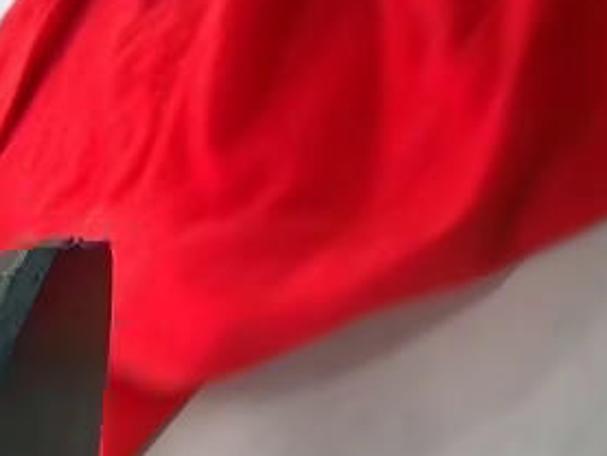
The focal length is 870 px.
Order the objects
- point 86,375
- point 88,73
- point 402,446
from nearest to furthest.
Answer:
point 86,375 < point 402,446 < point 88,73

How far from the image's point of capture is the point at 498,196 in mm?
108

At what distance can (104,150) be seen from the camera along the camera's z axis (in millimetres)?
222

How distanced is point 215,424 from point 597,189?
0.083 m

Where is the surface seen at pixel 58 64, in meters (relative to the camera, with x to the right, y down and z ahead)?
(-0.078, -0.052, 0.273)

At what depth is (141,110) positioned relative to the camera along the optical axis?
0.691 feet

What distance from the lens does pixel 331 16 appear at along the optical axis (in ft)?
0.475

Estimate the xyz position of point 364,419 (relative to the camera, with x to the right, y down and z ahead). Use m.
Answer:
(0.009, 0.028, 0.129)

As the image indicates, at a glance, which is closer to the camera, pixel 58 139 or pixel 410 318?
pixel 410 318

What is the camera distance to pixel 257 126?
145 millimetres

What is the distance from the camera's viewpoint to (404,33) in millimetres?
128

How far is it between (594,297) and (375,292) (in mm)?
29

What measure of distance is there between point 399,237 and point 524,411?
2.7cm

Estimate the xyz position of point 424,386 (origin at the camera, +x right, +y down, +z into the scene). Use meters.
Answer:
(0.017, 0.022, 0.122)

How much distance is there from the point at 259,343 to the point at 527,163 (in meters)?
0.047

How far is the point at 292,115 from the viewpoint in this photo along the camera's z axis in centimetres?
14.0

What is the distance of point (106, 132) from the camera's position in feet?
0.734

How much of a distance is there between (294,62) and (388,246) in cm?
4.4

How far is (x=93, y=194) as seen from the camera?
21.8 cm

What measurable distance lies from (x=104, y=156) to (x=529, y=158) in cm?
13.9

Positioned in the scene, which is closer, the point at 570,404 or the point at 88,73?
the point at 570,404

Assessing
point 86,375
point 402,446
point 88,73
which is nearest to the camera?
point 86,375
